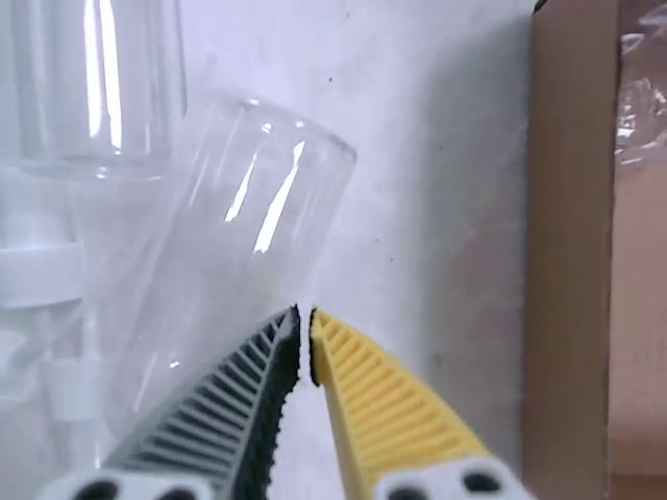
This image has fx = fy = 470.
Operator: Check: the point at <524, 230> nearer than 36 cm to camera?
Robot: Yes.
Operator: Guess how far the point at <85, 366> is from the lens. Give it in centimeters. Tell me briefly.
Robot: In camera coordinates, the point at <85, 366> has a depth of 15.6 cm.
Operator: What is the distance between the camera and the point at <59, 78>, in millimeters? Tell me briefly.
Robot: Seen from the camera, the point at <59, 78> lies at a depth of 150 mm.
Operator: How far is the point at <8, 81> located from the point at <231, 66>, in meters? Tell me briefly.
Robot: Straight-line distance, the point at <8, 81> to the point at <231, 66>: 0.071 m.
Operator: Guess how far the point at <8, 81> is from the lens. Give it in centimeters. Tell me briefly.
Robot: In this image, the depth of the point at <8, 81> is roughly 15.0 cm.
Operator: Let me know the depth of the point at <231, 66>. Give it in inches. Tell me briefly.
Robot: Measured from the camera, the point at <231, 66> is 6.1 in away.
